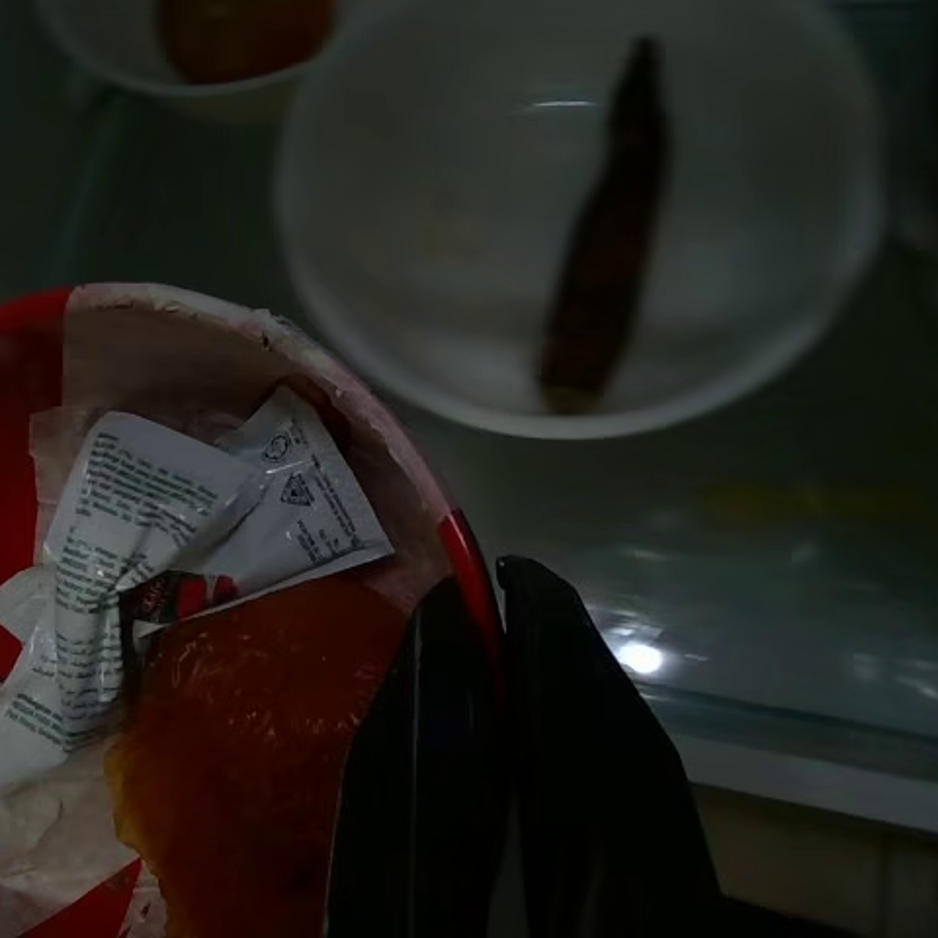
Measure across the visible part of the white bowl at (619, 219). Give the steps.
Actual size ≈ 15.3 cm
Opposite edges: (280, 219), (882, 219)
Size in the image = 882 - 280 = 602 px
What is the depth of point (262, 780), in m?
0.114
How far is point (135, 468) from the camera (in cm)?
12.1
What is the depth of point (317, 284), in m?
0.211
